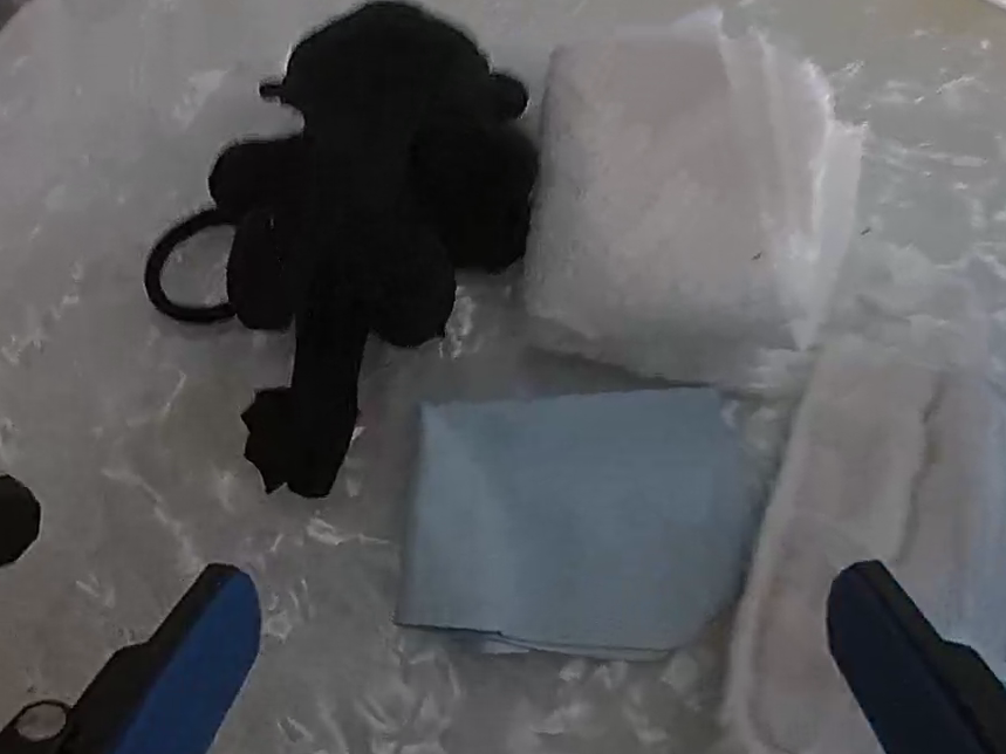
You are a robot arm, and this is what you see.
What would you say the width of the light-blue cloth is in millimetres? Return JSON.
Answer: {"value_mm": 88}
